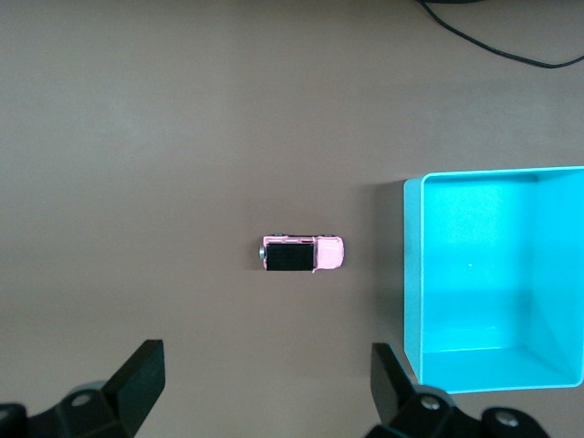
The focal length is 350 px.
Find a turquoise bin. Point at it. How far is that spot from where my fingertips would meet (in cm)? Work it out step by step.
Where the fingertips would meet: at (270, 349), depth ≈ 16.4 cm
Turquoise bin: at (494, 318), depth ≈ 60.2 cm
Ahead = object depth - fingertip depth = 60.2 - 16.4 = 43.8 cm
Right of the fingertips ≈ 35.4 cm
Down from the fingertips ≈ 10.9 cm
Distance = √(ahead² + right² + down²) = √(43.8² + 35.4² + 10.9²) = 57.4 cm
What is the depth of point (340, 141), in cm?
55.6
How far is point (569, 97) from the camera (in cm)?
55.4
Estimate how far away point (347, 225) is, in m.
0.57
